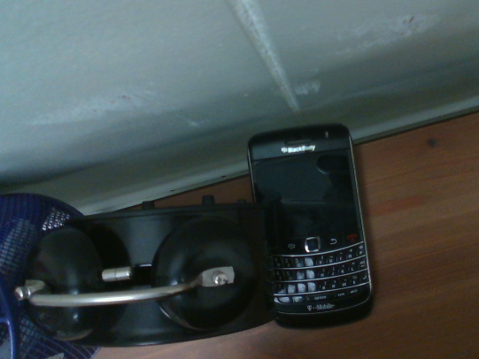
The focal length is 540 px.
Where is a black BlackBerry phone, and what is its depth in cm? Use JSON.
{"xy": [310, 221], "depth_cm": 28.7}
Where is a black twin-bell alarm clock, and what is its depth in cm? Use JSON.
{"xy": [151, 274], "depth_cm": 19.5}
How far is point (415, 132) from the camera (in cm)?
29.9
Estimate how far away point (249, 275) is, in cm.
20.2
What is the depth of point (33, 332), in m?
0.216
